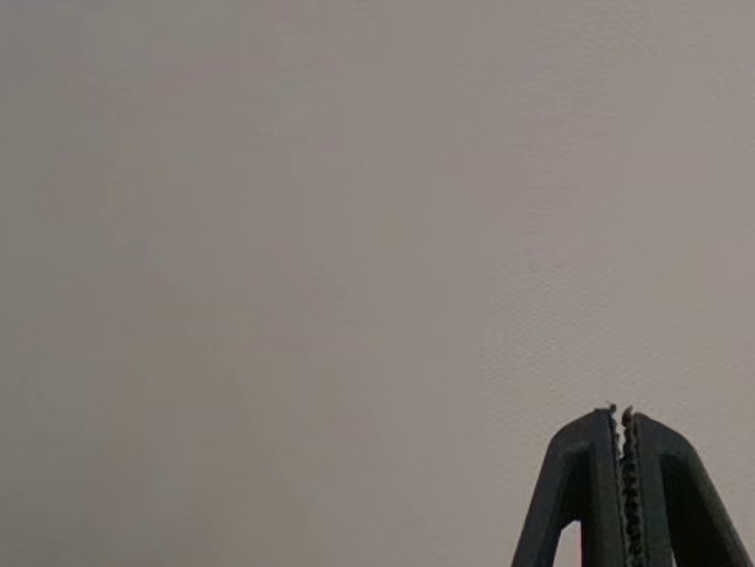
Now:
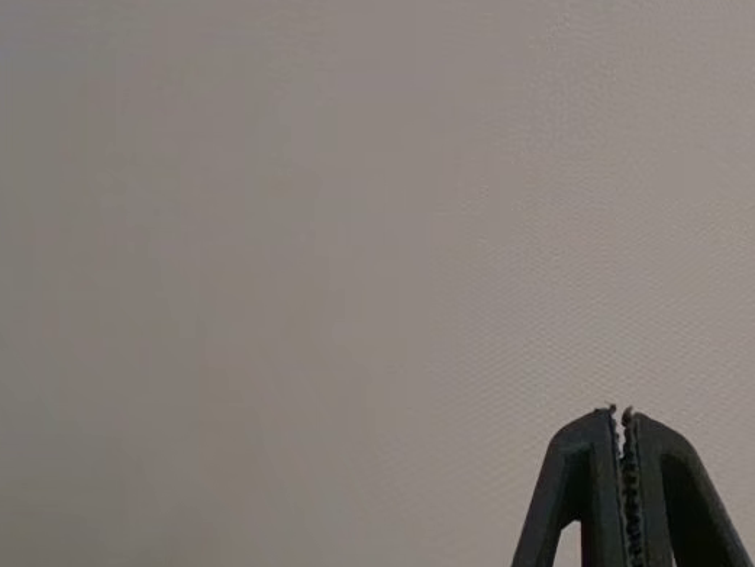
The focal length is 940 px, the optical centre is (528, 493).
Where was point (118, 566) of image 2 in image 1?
[113, 566]
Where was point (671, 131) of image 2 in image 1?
[663, 130]
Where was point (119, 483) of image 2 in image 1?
[113, 484]
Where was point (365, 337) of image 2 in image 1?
[358, 337]
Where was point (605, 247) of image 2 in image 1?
[597, 246]
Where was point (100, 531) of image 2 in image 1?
[95, 532]
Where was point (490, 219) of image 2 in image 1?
[481, 219]
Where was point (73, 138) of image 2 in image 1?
[62, 139]
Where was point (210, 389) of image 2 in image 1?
[203, 390]
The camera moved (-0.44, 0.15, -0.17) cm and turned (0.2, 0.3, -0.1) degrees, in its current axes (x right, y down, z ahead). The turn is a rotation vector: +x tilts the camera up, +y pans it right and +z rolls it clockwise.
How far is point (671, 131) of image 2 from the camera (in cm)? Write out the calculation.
Same point in image 1: (663, 130)
Lens distortion: small
With the camera's turn undone = (663, 130) rotated by (-0.2, -0.3, 0.1) degrees = (658, 134)
Disparity in x = 658 - 671 = -13 px
Pixels from centre = 658 - 528 = 130 px
Depth = (focal length * move right - pixels from centre * move ahead) / disparity = (940 * (-0.44) - 130 * (-0.17)) / (-13) = (-413.6 - (-22.1)) / (-13) = -391.5 / (-13) = 30.1 cm
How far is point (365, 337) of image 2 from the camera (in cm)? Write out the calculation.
Same point in image 1: (358, 337)
Lens distortion: small
With the camera's turn undone = (358, 337) rotated by (-0.2, -0.3, 0.1) degrees = (353, 340)
Disparity in x = 353 - 365 = -12 px
Pixels from centre = 353 - 528 = -175 px
Depth = (focal length * move right - pixels from centre * move ahead) / disparity = (940 * (-0.44) - (-175) * (-0.17)) / (-12) = (-413.6 - 29.75) / (-12) = -443.35 / (-12) = 36.9 cm
